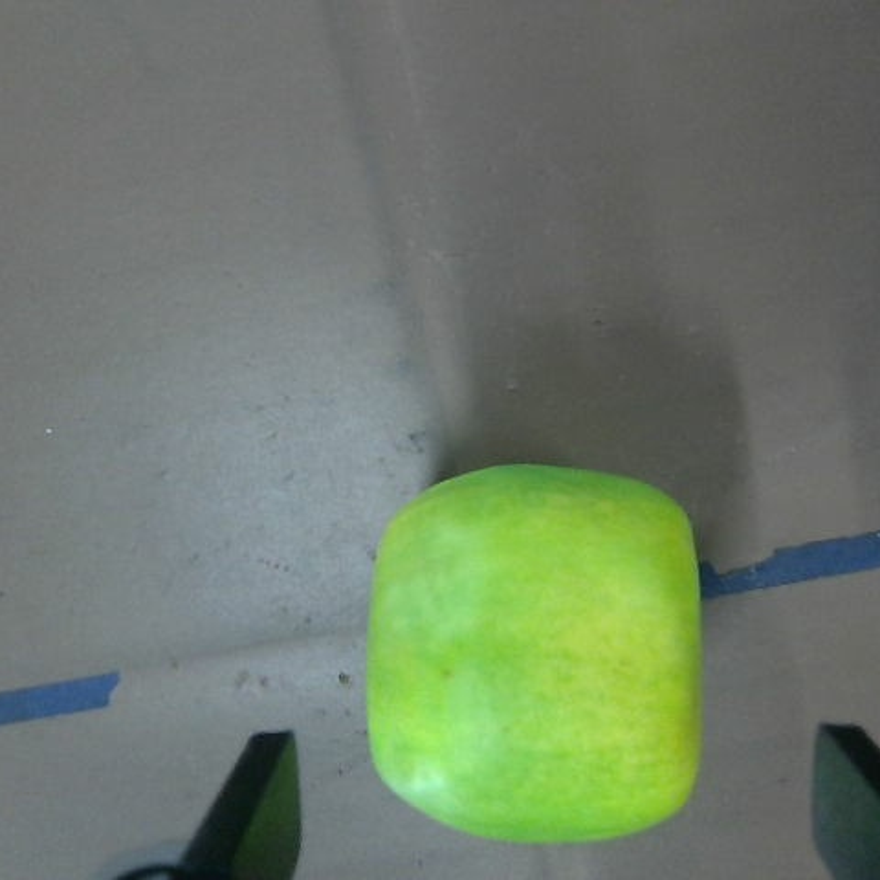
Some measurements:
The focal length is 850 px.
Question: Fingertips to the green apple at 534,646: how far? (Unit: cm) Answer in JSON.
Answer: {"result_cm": 2.0}

